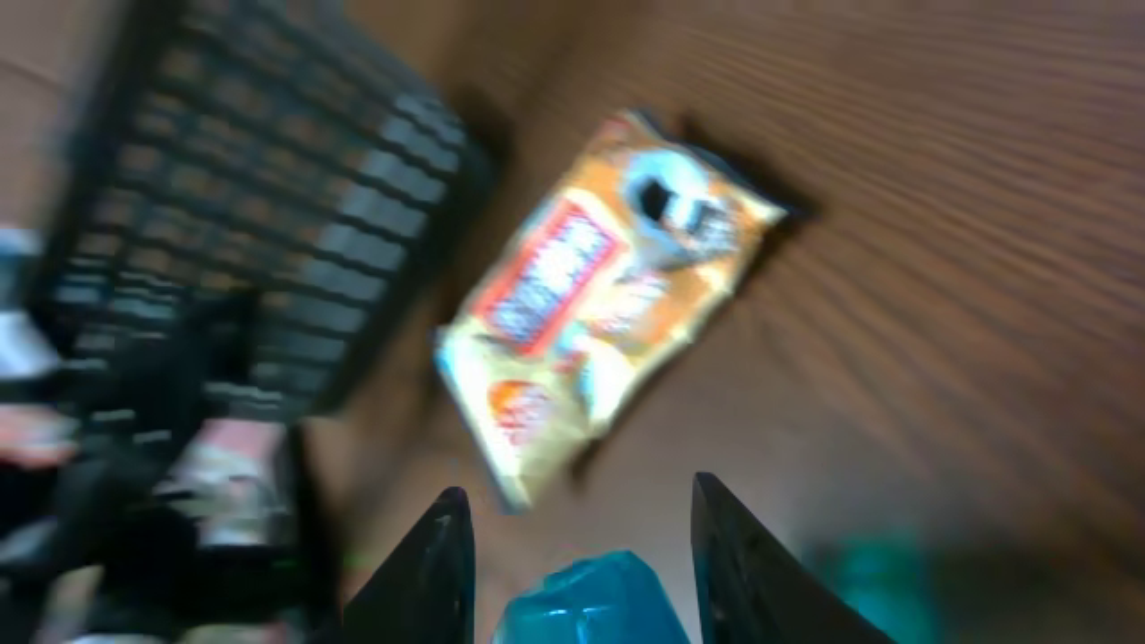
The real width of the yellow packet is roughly 10.6 cm.
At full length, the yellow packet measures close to 19.4 cm.
